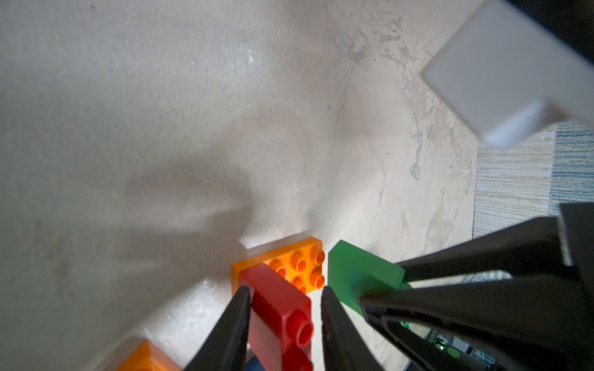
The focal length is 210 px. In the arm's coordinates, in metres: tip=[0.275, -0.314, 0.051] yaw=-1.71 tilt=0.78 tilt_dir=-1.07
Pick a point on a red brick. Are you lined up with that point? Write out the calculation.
Red brick: at (280, 309)
Going straight down, the gripper lands at: (287, 297)
Error right in the picture ≈ -0.012 m
Error up in the picture ≈ 0.003 m
Picture right, in the arm's axes = (cos(yaw), sin(yaw)) = (cos(-1.71), sin(-1.71)) = (-0.139, -0.990)
Picture up, in the arm's axes = (-sin(yaw), cos(yaw)) = (0.990, -0.139)
Move = error right × picture right + error up × picture up = -0.012 × (-0.139, -0.990) + 0.003 × (0.990, -0.139) = (0.005, 0.011) m
Goal = tip + move = (0.275, -0.314) + (0.005, 0.011) = (0.280, -0.303) m
Distance to move = √(0.005² + 0.011²) = 0.012 m
Lined up (within 0.02 m)? 0.012 < 0.02, so yes
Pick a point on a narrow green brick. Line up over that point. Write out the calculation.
Narrow green brick: at (359, 273)
Going straight down, the gripper lands at: (287, 297)
Error right in the picture ≈ 0.042 m
Error up in the picture ≈ 0.001 m
Picture right, in the arm's axes = (cos(yaw), sin(yaw)) = (cos(-1.71), sin(-1.71)) = (-0.139, -0.990)
Picture up, in the arm's axes = (-sin(yaw), cos(yaw)) = (0.990, -0.139)
Move = error right × picture right + error up × picture up = 0.042 × (-0.139, -0.990) + 0.001 × (0.990, -0.139) = (-0.005, -0.042) m
Goal = tip + move = (0.275, -0.314) + (-0.005, -0.042) = (0.270, -0.356) m
Distance to move = √((-0.005)² + (-0.042)²) = 0.042 m
Lined up before the move (within 0.02 m)? 0.042 ≥ 0.02, so no
